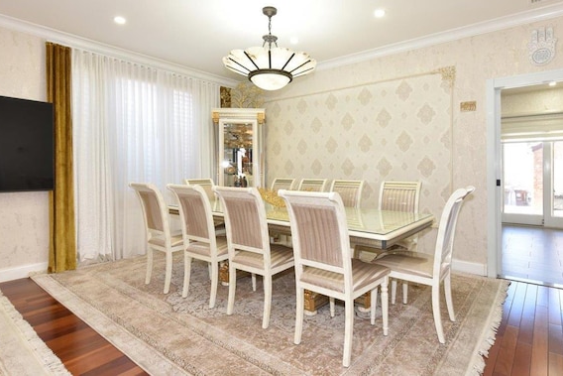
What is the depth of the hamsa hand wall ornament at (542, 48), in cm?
317.6
